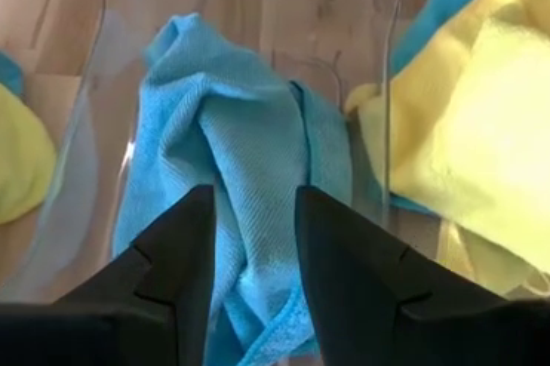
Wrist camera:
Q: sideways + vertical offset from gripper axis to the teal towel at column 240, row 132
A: Right by 0.1 inches, down by 1.6 inches
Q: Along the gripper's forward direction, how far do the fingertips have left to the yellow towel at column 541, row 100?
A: 4.1 inches
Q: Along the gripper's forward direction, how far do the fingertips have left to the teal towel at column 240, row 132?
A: 6.4 inches
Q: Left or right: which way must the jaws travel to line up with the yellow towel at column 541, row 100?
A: Right
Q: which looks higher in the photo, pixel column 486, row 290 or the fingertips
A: The fingertips
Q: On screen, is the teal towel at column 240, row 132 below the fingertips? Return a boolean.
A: False
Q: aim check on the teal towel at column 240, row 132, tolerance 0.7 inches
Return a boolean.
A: False
